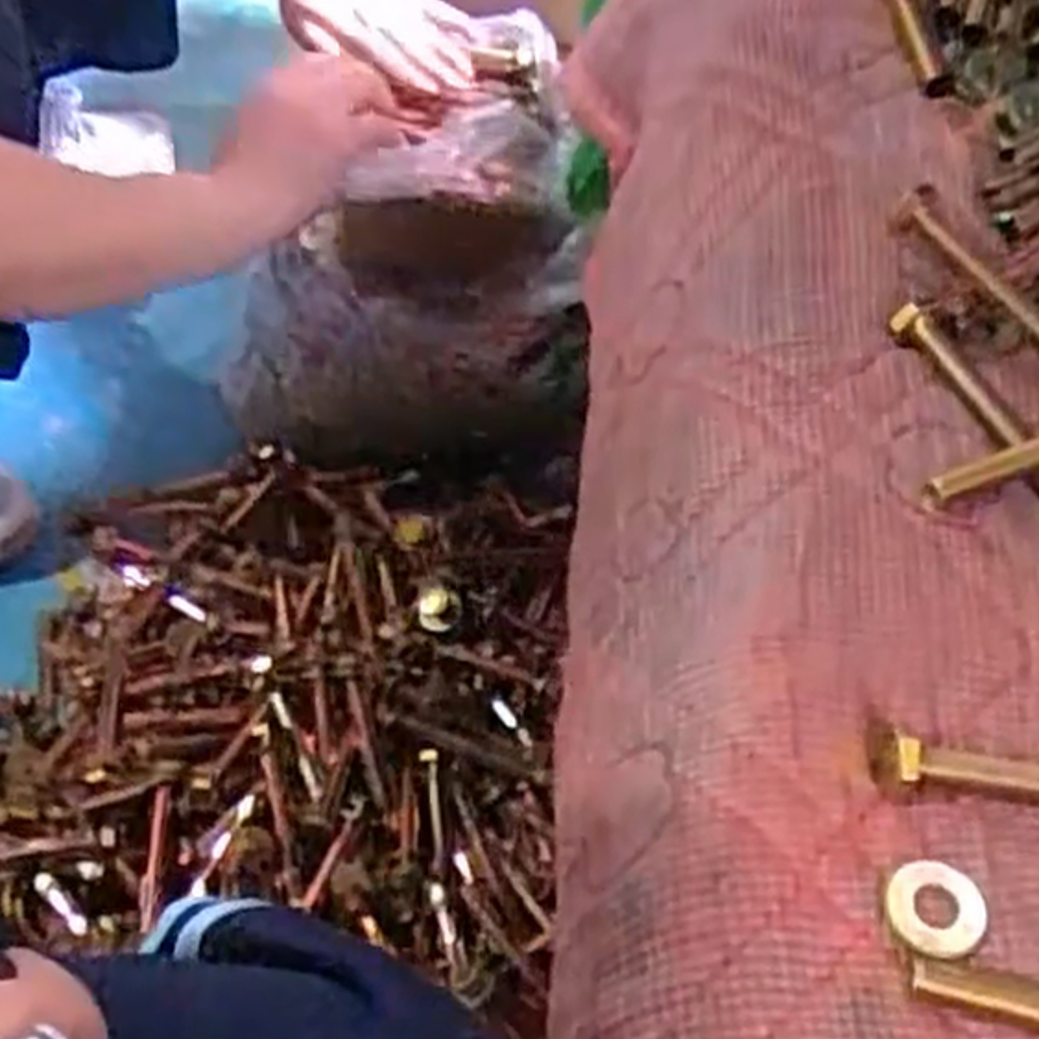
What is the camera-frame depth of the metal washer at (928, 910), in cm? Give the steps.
Edges: (881, 912), (988, 912)
Physical span across the view ≈ 2.5 cm
Span in pixels = 988 − 881 = 107 px
Focal length ≈ 1340 px
Depth = focal length × physical span / span in pixels = 1340 × 2.5 / 107 = 31.3 cm
